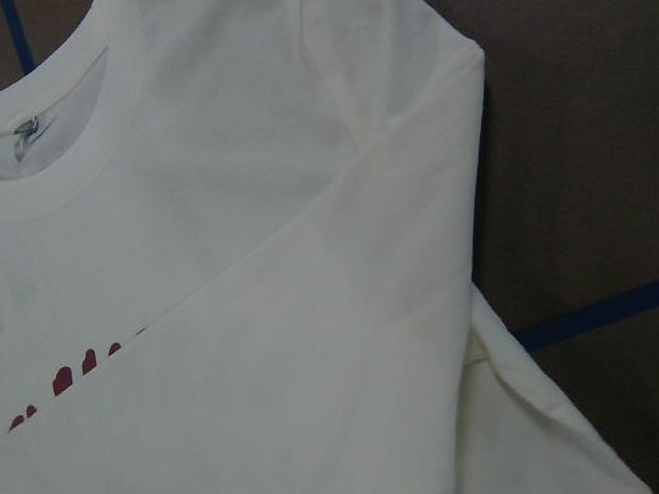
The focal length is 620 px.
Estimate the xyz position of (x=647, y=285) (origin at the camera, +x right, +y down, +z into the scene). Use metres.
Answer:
(0.131, 0.016, 0.260)

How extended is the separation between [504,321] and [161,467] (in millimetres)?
208

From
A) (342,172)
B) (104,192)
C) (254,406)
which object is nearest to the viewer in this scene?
(342,172)

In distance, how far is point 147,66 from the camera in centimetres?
34.5

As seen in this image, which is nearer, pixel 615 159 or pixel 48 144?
pixel 615 159

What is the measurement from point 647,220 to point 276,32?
19.6 cm

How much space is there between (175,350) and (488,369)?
17.1 centimetres

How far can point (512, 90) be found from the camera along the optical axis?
276 mm

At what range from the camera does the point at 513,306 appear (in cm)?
27.9

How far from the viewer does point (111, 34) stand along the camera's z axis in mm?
353

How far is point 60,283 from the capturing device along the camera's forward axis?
374mm

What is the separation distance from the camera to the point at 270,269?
32.2 centimetres

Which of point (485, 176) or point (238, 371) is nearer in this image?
point (485, 176)

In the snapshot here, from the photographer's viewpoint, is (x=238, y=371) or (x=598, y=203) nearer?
(x=598, y=203)

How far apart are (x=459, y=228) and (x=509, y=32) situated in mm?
91

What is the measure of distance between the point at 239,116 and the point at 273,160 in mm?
31

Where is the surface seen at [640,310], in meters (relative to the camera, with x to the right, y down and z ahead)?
(0.129, 0.026, 0.261)

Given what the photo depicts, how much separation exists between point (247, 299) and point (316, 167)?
0.259ft

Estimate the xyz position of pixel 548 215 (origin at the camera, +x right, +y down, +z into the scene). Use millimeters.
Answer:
(95, -14, 273)

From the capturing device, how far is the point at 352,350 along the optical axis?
0.30m

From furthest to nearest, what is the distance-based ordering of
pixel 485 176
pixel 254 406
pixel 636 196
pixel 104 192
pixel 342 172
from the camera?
1. pixel 104 192
2. pixel 254 406
3. pixel 342 172
4. pixel 485 176
5. pixel 636 196

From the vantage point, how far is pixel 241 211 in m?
0.33

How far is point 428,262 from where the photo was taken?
284mm
